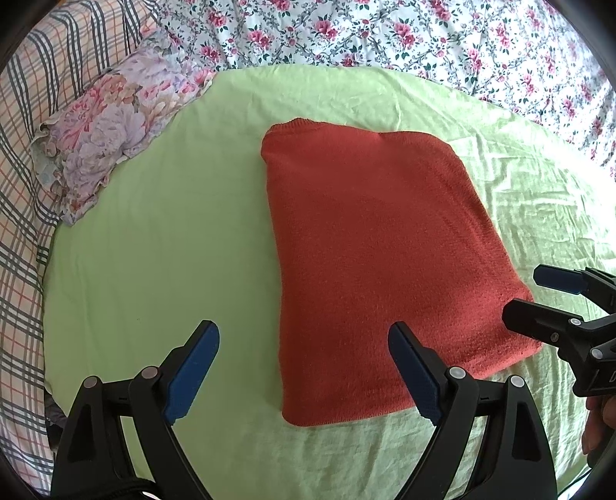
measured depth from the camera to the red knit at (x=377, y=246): 0.179 m.
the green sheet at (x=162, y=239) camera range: 0.254 m.
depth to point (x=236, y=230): 0.250 m.
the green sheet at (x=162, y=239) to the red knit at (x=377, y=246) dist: 0.245 m.
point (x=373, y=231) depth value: 0.186 m.
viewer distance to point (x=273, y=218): 0.217 m.
